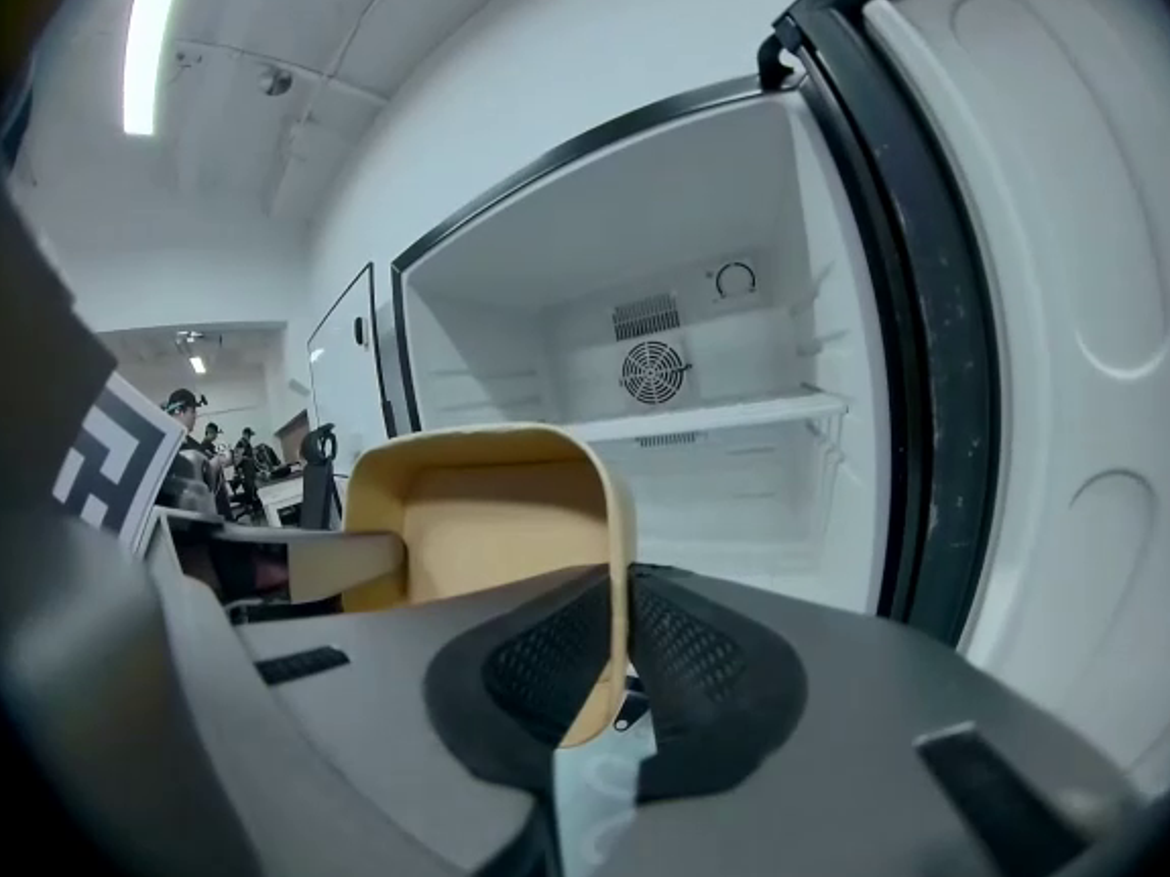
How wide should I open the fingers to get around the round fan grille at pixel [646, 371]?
Approximately 8.3 cm.
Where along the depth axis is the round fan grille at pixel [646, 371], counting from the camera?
Approximately 39.7 cm.
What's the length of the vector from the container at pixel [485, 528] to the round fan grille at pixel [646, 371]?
Approximately 29.4 cm.
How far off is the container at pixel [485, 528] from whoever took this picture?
Approximately 14.8 cm.
